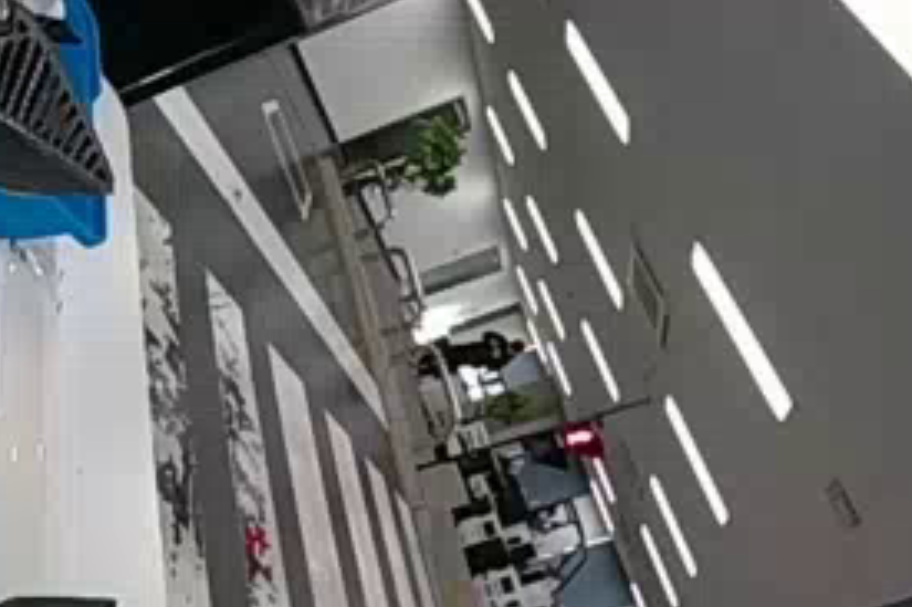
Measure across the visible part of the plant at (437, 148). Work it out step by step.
Real size ~ 84.3 cm
Edges: (425, 189), (447, 119)
Size in the image = sqrt((447 - 425)**2 + (189 - 119)**2) = 73 px
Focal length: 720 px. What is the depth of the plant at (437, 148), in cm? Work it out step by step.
Distance from the camera = focal length * real size / size in the image = 720 * 84.3 / 73 = 831.5 cm
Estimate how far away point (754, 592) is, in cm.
607.2
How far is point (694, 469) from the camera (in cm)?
646.8
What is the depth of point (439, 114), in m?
8.617
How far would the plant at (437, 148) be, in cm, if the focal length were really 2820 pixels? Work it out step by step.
Distance from the camera = focal length * real size / size in the image = 2820 * 84.3 / 73 = 3256.5 cm
